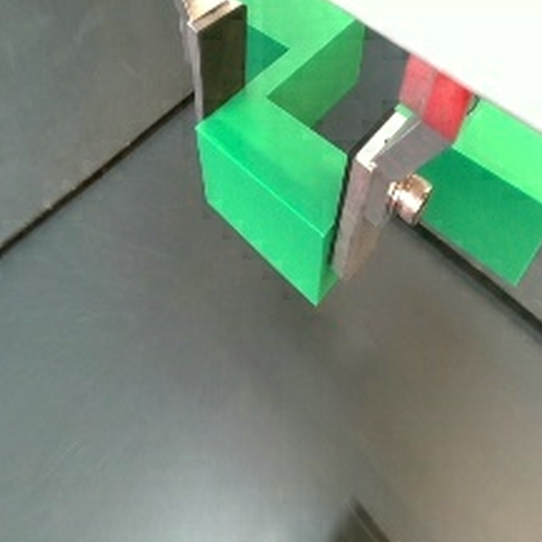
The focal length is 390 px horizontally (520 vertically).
Report the depth value at the spot at pixel (355, 333).
Approx. 25.2 cm
Camera-to-spot at pixel (540, 226) range?
Approx. 14.3 cm
The spot at pixel (178, 231) or the spot at pixel (213, 528): which one is farther away from the camera?
The spot at pixel (178, 231)
